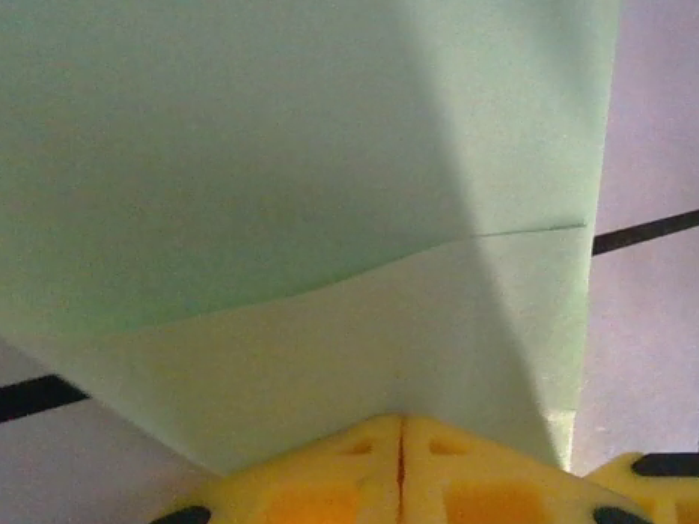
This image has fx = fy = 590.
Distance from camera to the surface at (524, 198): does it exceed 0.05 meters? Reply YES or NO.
YES

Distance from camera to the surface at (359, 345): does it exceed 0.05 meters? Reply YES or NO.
YES

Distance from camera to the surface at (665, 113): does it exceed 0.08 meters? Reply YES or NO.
YES

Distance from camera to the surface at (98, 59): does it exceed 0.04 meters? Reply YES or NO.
YES

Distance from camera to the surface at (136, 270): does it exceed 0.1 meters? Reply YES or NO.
NO

